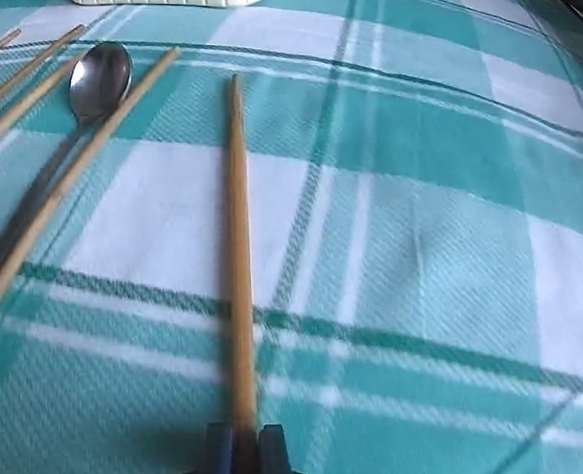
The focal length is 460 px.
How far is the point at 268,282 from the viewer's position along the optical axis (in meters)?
0.157

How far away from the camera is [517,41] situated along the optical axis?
33.4cm

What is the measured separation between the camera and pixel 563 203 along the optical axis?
0.672 ft

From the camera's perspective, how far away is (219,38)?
273mm

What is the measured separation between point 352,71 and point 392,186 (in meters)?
0.096

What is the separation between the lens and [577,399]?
0.138 m

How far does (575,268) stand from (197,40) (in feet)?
0.801

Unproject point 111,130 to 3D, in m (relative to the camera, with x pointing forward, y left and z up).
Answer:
(0.201, 0.082, 0.052)

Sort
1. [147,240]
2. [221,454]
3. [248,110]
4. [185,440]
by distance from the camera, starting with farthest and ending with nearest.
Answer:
[248,110] > [147,240] > [185,440] > [221,454]

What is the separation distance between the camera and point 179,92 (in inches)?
9.01

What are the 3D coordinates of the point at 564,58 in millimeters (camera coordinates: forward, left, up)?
(336, -241, 166)

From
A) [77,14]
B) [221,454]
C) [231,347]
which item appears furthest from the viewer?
[77,14]

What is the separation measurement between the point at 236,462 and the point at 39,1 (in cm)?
40.3

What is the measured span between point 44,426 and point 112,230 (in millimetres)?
78

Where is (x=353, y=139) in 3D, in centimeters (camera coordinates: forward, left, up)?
(21.4, -2.9, 4.6)

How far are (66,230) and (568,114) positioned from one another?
307 millimetres

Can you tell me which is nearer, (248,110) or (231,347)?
(231,347)

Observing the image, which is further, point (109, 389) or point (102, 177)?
point (102, 177)

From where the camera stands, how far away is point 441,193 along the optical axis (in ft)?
0.642

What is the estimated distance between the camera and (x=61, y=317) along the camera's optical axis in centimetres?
14.0

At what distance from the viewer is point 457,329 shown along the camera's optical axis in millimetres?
153

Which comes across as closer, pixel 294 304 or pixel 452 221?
pixel 294 304

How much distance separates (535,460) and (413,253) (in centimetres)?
8.7
